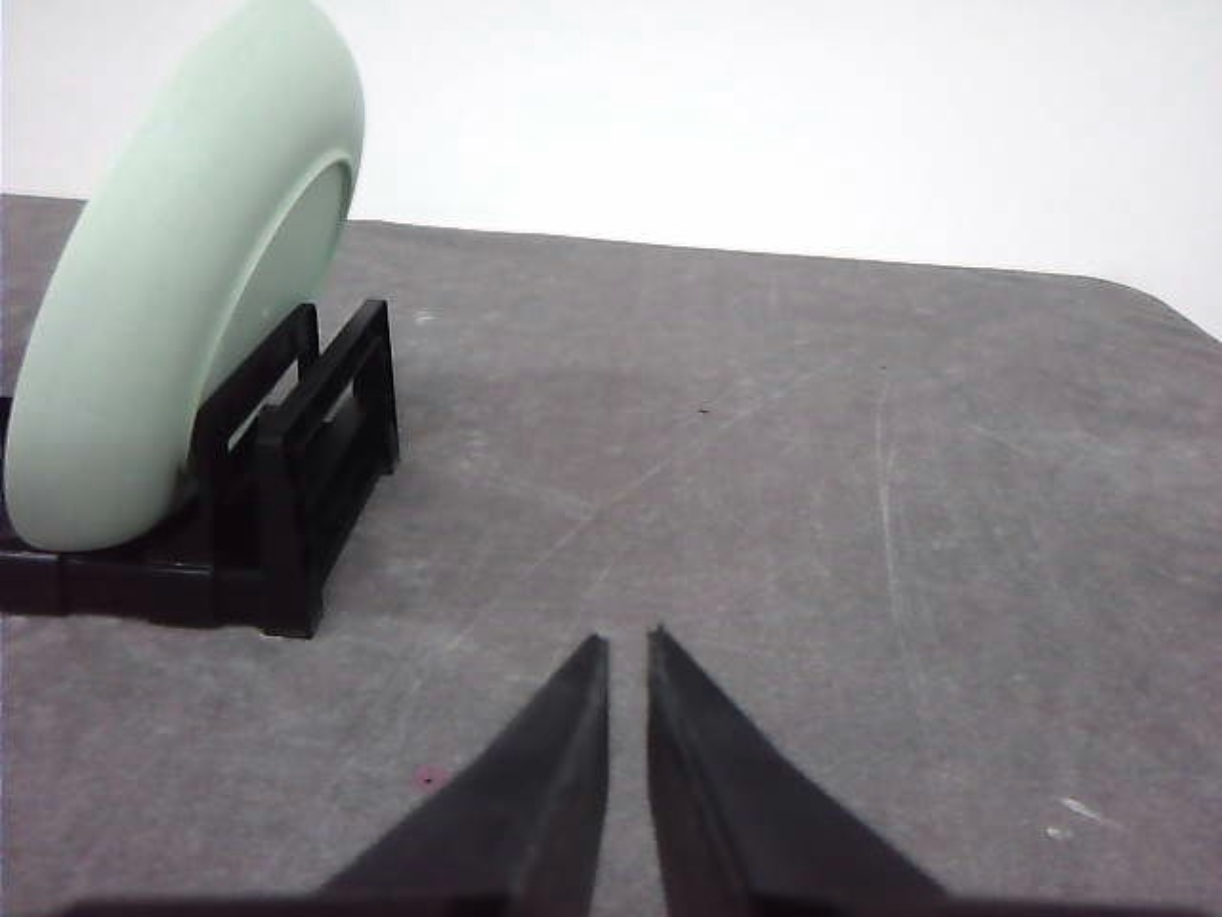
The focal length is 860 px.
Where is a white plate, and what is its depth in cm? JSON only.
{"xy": [205, 237], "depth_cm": 22.1}
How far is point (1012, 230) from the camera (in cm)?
70.8
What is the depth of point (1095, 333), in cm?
60.9
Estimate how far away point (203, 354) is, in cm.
23.9
